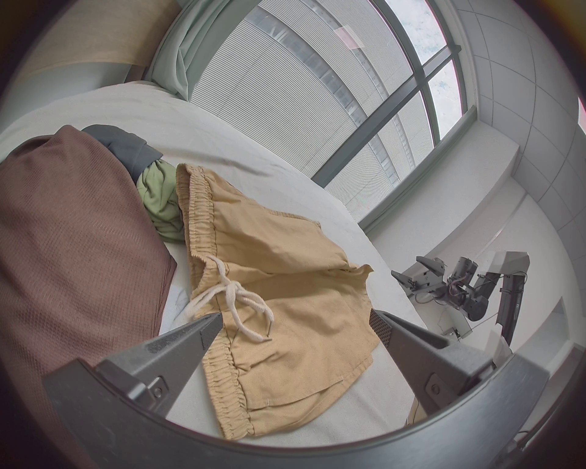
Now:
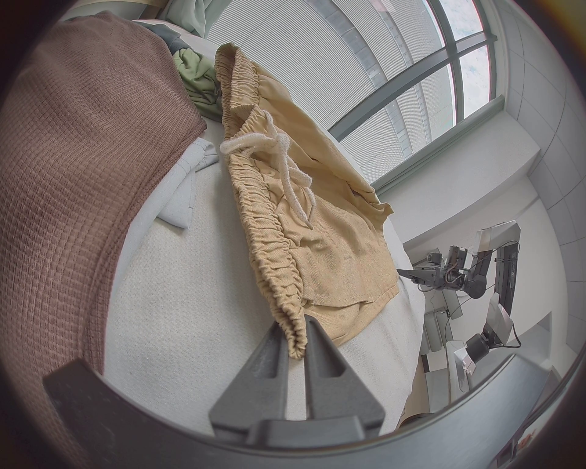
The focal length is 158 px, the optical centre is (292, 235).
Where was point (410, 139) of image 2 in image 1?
[394, 165]
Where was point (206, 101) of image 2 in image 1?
[174, 229]
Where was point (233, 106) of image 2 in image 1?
[192, 252]
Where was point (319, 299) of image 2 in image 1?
[271, 402]
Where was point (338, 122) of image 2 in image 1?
[325, 164]
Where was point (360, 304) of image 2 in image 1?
[320, 392]
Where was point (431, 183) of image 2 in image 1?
[422, 206]
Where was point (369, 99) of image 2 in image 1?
[351, 138]
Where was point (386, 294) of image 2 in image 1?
[357, 369]
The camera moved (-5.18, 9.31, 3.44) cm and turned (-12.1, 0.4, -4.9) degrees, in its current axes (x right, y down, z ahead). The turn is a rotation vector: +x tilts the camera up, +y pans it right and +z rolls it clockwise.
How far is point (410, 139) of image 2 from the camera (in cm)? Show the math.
In image 1: (394, 165)
Lens distortion: too large to triangulate
Depth by eye ≈ 136.8 cm
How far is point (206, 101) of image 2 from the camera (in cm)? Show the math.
In image 1: (174, 229)
Lens distortion: too large to triangulate
Depth by eye ≈ 12.9 cm
